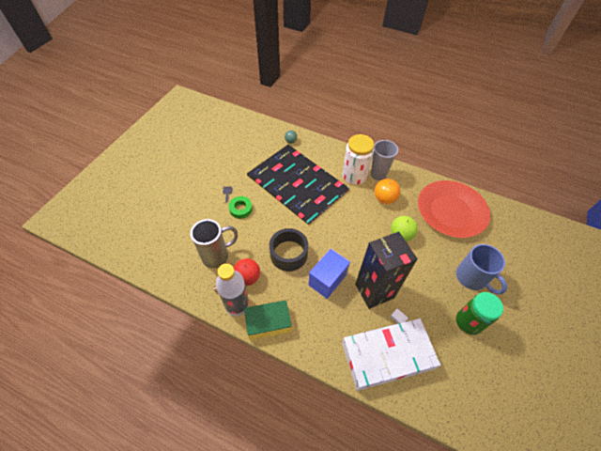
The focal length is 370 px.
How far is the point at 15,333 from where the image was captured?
5.401ft

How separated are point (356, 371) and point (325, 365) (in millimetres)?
73

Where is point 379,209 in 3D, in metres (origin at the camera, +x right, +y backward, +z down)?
(0.216, -0.995, -0.045)

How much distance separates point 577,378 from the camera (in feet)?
2.493

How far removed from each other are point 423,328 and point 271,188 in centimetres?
52.7

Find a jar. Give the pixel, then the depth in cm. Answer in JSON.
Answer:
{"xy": [358, 159], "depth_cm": 95.0}

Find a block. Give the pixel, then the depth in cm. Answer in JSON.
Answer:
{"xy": [329, 273], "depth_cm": 81.0}

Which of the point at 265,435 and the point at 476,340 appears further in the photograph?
the point at 265,435

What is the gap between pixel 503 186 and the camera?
217.0 cm

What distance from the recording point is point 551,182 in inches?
86.29

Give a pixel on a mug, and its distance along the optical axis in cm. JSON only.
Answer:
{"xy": [485, 262], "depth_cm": 87.4}

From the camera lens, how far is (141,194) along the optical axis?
1.009 metres

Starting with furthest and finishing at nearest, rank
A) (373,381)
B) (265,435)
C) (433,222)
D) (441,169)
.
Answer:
(441,169)
(265,435)
(433,222)
(373,381)

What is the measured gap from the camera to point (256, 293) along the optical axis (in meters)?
0.853

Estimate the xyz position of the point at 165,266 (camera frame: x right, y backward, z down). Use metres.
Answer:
(-0.328, -0.889, 0.099)

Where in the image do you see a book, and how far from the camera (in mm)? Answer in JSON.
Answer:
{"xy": [298, 183], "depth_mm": 1028}

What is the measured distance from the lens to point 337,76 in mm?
2744

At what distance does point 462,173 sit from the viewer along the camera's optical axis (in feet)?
7.293

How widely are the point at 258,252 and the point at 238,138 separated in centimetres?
41.5

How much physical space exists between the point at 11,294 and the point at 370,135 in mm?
2155

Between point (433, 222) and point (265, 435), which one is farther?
point (265, 435)
